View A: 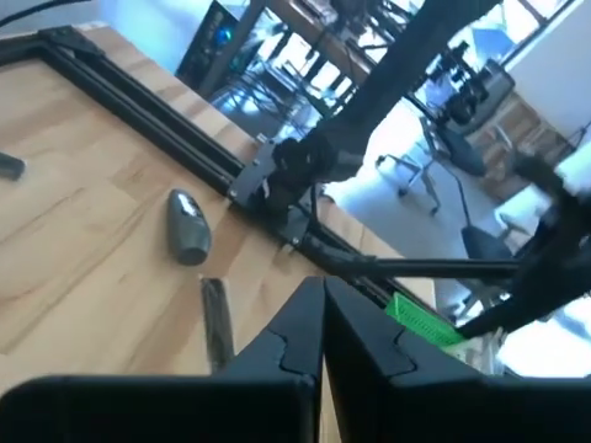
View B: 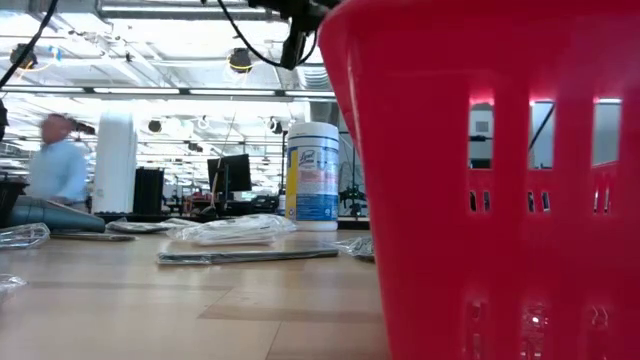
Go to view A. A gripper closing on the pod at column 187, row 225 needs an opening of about 48 mm.
